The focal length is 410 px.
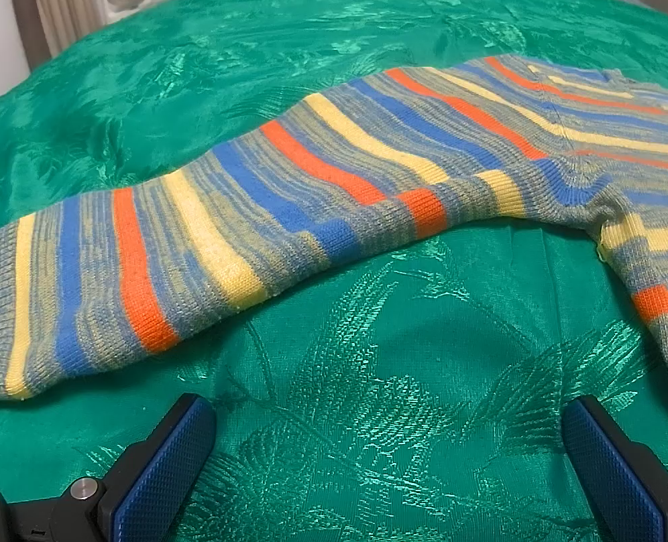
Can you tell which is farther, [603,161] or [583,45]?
[583,45]

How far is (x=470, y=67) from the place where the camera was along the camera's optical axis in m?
0.23

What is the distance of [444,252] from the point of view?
12.3 cm

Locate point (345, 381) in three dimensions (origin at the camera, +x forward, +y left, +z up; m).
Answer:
(0.100, -0.002, -0.027)

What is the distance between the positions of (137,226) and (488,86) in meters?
0.19

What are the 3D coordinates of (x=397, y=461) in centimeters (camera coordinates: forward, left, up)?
(8.9, -1.4, -4.5)

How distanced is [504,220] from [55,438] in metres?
0.16

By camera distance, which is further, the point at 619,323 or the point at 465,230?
the point at 465,230

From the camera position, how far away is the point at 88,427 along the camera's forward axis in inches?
3.88

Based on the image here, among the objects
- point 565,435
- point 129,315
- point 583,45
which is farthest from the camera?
point 583,45

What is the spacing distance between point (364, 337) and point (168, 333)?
0.184 feet

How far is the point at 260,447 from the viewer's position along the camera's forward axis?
9.5 cm

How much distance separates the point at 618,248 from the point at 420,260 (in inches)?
2.67

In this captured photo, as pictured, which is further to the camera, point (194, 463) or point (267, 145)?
point (267, 145)

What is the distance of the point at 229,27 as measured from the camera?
388mm

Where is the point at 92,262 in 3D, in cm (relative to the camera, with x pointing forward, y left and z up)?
(13.5, 9.1, 0.3)

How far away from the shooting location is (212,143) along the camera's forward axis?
0.616 ft

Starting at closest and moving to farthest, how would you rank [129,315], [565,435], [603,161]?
[565,435]
[129,315]
[603,161]

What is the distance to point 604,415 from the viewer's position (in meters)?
0.08

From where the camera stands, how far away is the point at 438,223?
12.8 cm

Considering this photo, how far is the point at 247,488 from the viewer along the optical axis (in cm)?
8.9

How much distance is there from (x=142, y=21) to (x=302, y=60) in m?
0.54

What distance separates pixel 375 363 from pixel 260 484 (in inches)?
1.66
